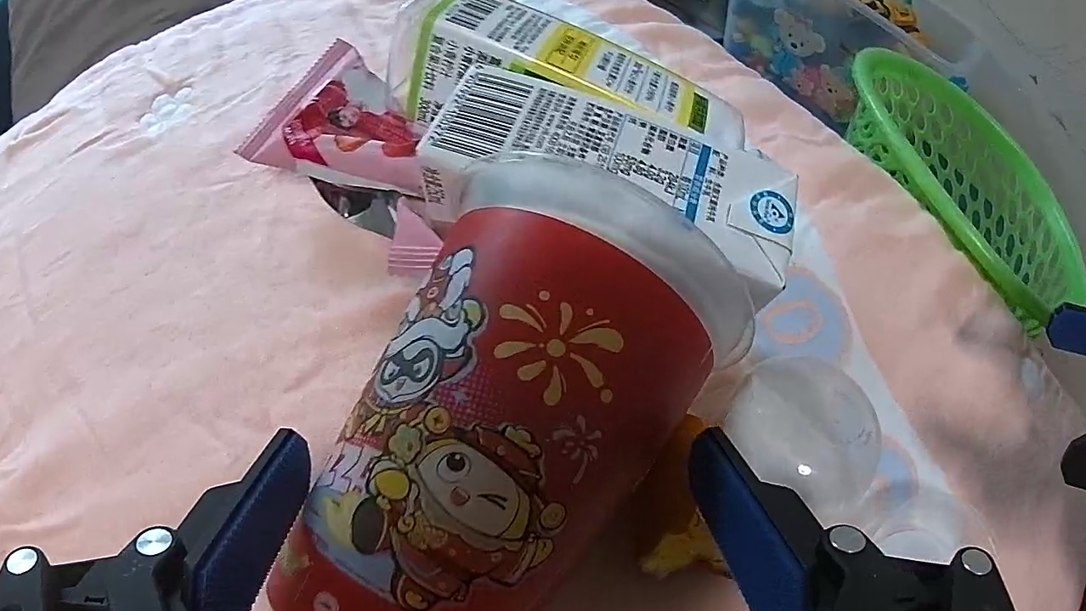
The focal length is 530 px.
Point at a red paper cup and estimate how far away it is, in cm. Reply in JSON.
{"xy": [570, 322], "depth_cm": 9.9}
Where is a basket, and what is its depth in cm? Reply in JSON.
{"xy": [919, 127], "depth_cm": 34.7}
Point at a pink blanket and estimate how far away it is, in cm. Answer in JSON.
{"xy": [93, 325], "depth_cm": 18.1}
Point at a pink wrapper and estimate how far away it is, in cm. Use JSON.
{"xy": [338, 130], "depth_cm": 20.4}
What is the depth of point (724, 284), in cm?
10.8
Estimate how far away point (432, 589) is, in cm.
8.6
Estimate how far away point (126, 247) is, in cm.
20.4
